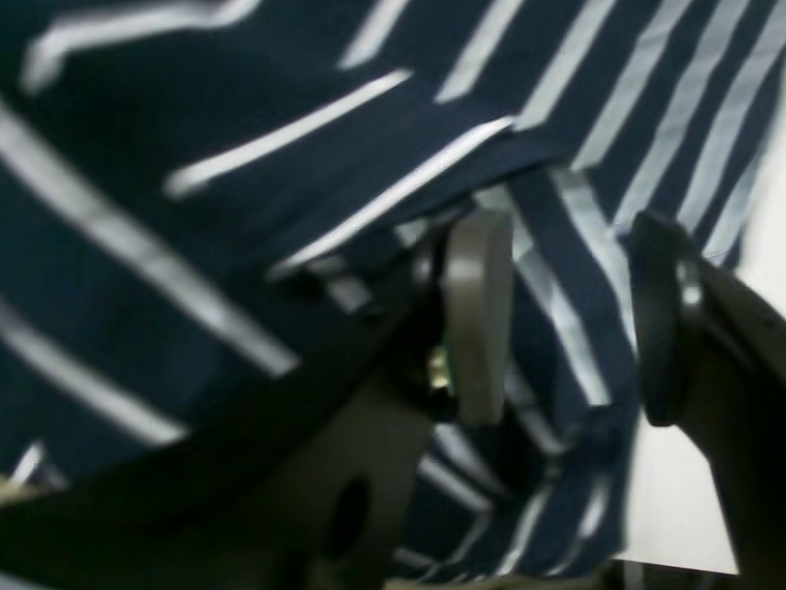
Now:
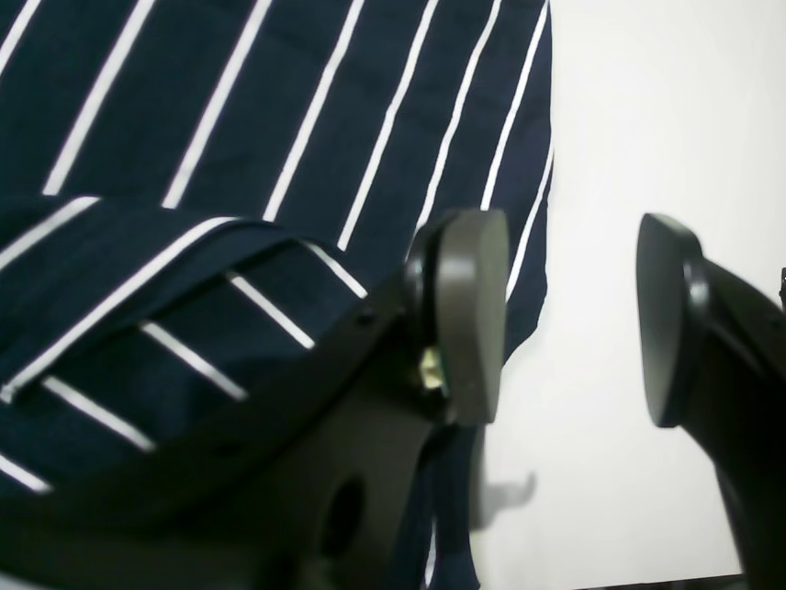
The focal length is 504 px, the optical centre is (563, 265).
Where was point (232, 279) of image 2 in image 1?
[478, 197]
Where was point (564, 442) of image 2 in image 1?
hidden
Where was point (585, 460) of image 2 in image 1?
hidden
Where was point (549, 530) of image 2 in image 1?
[695, 511]
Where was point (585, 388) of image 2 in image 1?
hidden
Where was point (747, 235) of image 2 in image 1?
out of view
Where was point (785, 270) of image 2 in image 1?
out of view
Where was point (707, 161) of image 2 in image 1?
out of view
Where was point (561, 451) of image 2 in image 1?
hidden
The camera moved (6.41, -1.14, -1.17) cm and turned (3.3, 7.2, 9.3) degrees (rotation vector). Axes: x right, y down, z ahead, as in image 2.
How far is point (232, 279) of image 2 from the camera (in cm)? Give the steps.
In image 1: (478, 197)
Lens distortion: small
Corrected for the turn = (478, 197) rotated by (-3.3, -7.2, -9.3) degrees = (404, 245)
Disparity in x = 404 − 232 = 172 px
Pixels from centre = 404 − 563 = -159 px
Depth = (focal length × move right − pixels from centre × move ahead) / disparity = (504 × 6.41 − (-159) × (-1.17)) / 172 = (3230.64 − 186.03) / 172 = 3044.61 / 172 = 17.7 cm
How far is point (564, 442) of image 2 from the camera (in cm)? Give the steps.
In image 1: hidden, so can't triangulate
Depth ≈ 28.0 cm
